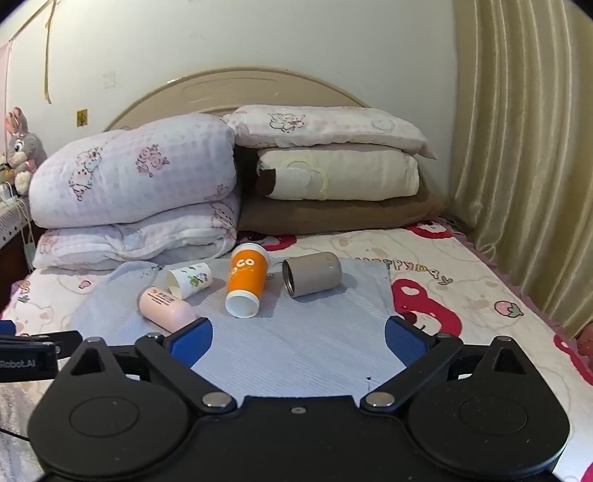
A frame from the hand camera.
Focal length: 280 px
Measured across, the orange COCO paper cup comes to 2.7 inches.
